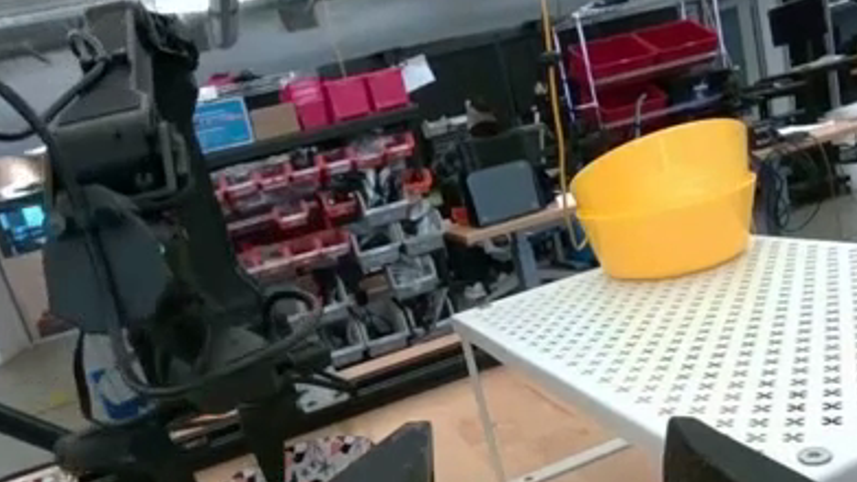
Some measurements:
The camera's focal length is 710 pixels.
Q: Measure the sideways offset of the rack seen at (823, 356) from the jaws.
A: right: 127 millimetres
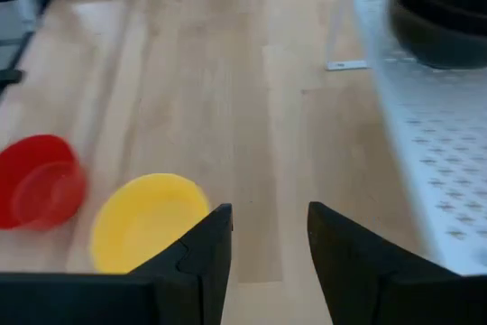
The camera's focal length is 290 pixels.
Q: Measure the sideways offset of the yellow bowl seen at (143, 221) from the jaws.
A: left: 118 millimetres
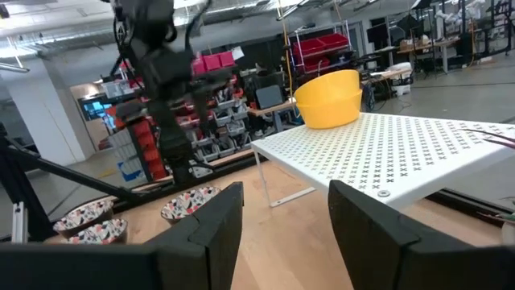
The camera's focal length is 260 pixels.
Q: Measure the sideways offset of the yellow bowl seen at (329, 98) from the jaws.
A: right: 105 millimetres
